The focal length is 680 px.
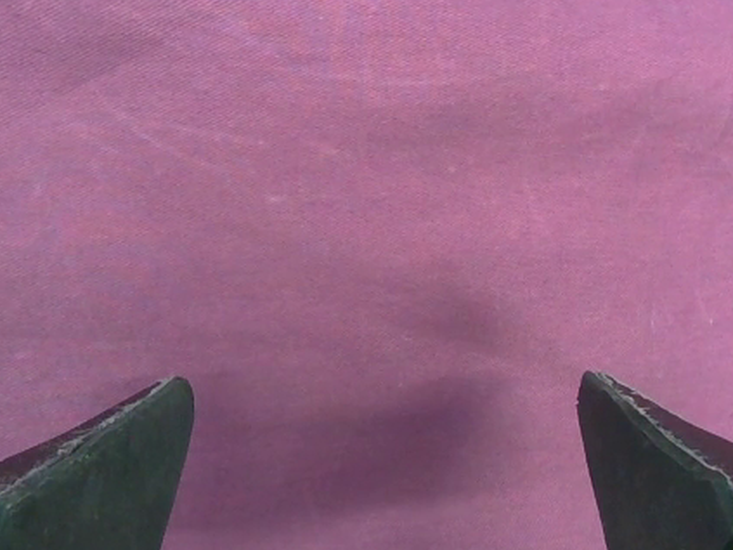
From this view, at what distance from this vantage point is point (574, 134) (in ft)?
0.584

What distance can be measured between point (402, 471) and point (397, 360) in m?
0.030

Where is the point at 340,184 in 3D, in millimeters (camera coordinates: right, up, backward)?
(-6, 23, -172)

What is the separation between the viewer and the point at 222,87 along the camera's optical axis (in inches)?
6.59

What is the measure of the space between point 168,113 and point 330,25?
0.148ft

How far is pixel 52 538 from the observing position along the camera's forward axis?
0.308ft

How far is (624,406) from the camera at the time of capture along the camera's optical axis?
116mm

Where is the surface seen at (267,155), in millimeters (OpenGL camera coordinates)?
(-24, 30, -170)

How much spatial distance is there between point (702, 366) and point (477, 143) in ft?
0.303

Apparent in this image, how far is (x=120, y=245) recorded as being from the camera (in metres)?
0.167

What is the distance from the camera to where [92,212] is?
16.6 centimetres

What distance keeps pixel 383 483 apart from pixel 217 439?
4.4 centimetres

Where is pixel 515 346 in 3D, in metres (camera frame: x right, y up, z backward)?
(0.040, -0.019, -0.181)

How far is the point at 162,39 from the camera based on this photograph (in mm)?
165

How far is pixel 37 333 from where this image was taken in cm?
16.7

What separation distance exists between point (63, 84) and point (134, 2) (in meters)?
0.025

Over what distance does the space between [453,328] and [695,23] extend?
10.8 centimetres

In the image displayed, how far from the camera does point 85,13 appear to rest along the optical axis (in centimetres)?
16.3

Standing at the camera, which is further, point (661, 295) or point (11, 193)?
point (661, 295)

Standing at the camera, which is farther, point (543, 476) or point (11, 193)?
point (543, 476)
